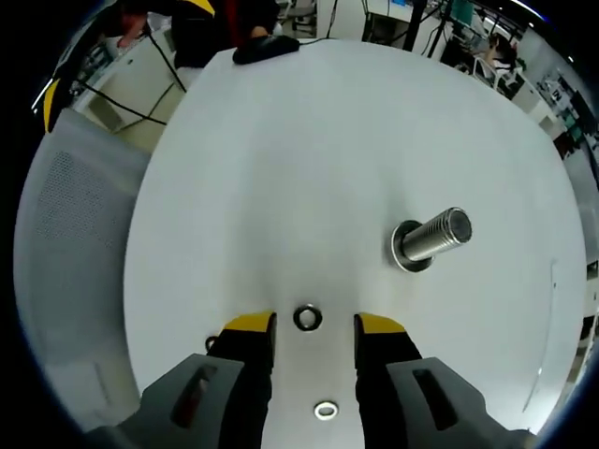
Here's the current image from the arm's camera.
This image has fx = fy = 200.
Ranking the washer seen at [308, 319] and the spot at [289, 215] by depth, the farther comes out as the spot at [289, 215].
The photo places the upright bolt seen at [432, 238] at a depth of 8.6 centimetres.
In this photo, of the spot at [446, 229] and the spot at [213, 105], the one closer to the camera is the spot at [446, 229].
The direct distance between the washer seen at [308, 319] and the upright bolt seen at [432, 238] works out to 9.1 centimetres.
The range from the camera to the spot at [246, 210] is 14.6 centimetres.
